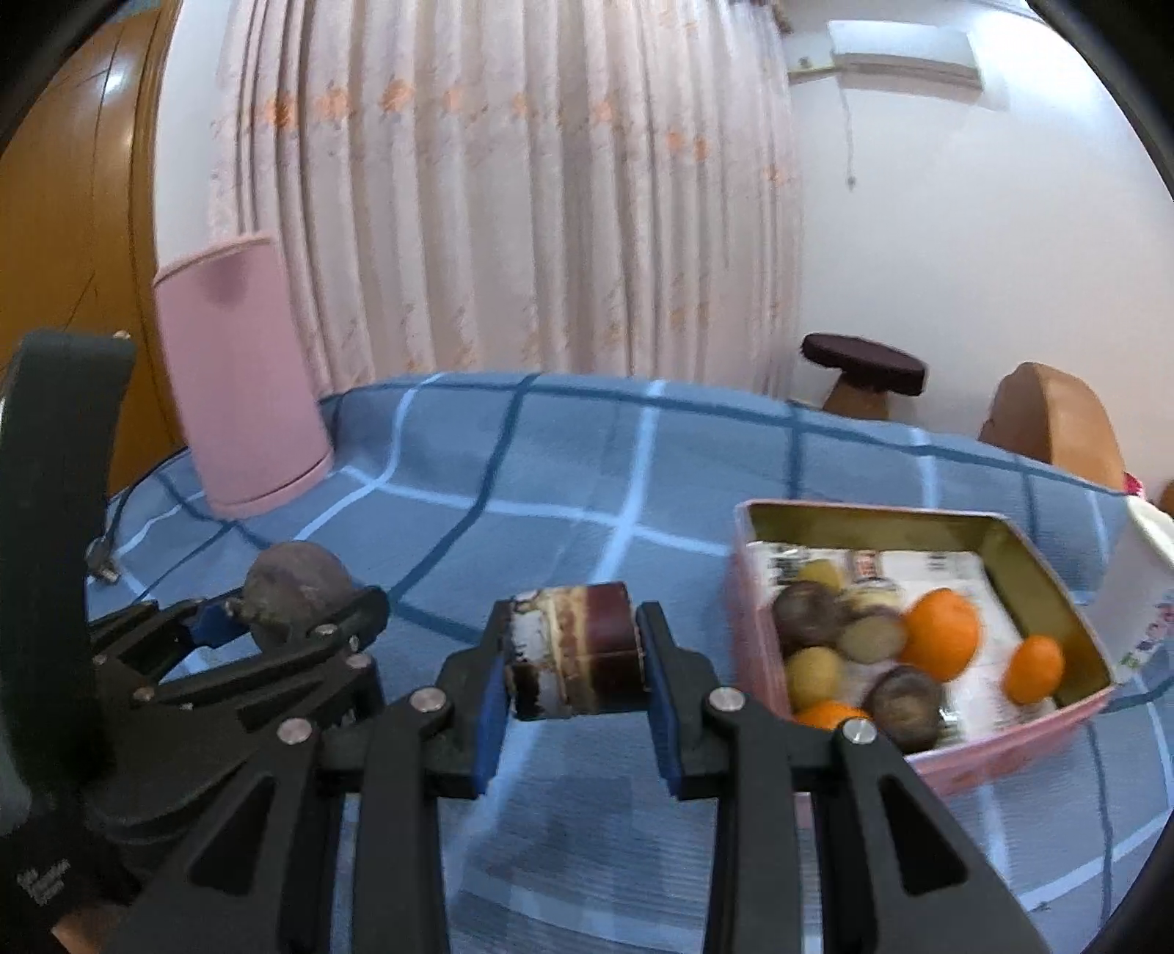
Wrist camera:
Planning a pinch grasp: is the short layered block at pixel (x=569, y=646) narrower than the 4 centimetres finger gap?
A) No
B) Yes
B) Yes
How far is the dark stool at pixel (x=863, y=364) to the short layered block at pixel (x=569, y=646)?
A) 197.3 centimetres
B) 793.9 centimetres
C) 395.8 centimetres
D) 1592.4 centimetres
A) 197.3 centimetres
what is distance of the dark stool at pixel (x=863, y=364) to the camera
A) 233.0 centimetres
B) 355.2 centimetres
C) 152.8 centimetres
C) 152.8 centimetres
